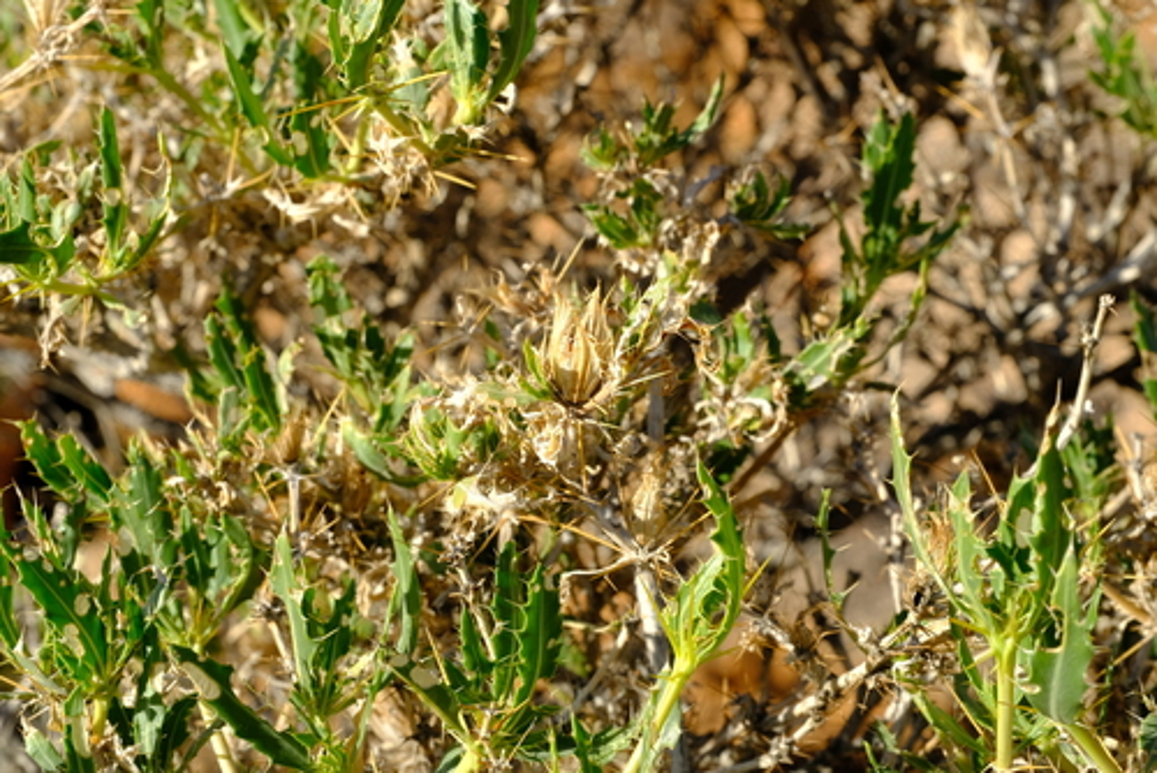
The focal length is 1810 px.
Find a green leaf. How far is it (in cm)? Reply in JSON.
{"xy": [1065, 653], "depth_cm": 32.5}
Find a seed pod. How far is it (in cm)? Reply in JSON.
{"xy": [579, 350], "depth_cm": 34.6}
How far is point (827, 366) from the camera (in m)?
0.439
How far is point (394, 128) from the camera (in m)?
0.394
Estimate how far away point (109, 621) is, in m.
0.384
